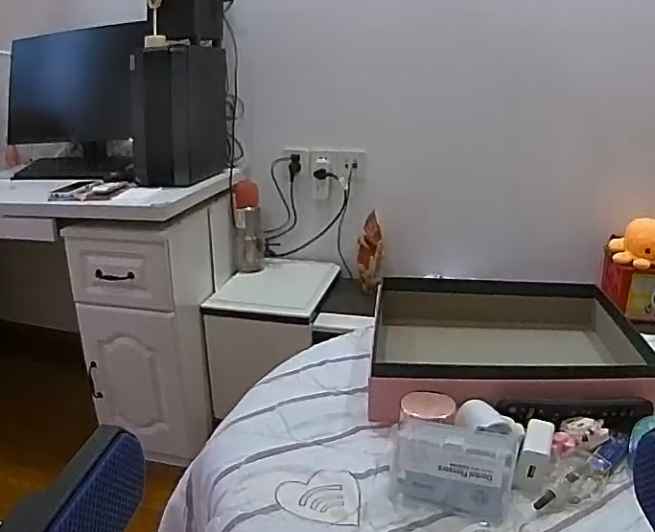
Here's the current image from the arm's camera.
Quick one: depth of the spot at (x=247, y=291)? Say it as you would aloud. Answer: one hundred sixty-two centimetres
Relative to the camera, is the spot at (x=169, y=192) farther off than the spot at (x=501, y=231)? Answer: no
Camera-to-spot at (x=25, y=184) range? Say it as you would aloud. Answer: one hundred sixty centimetres
